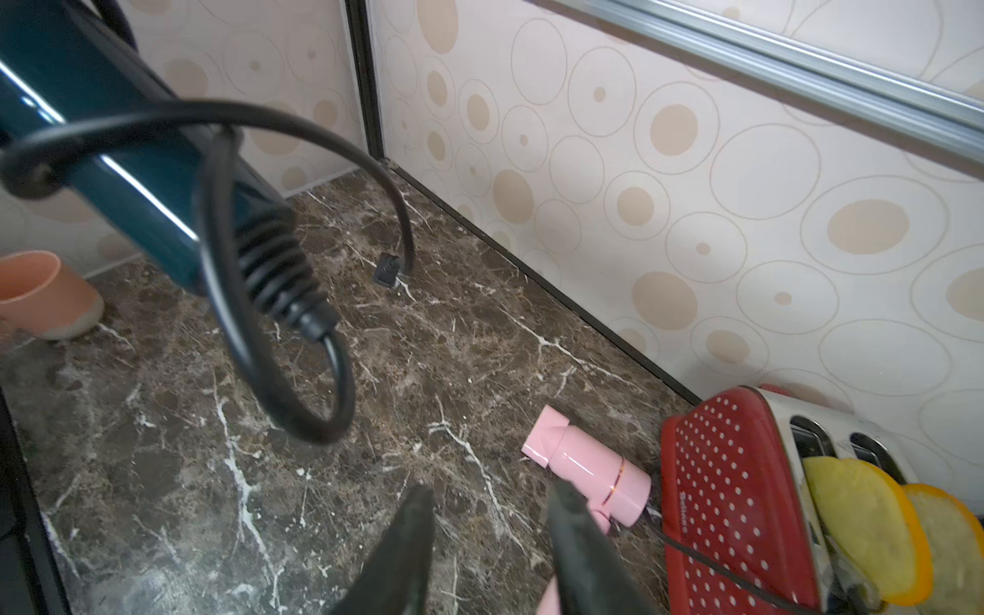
The off-center distance of the pink hair dryer from the gripper centerline is 0.15m to the right.
The forward offset of the pink hair dryer from the gripper's fingertips along the gripper's pointing direction is 0.23m.
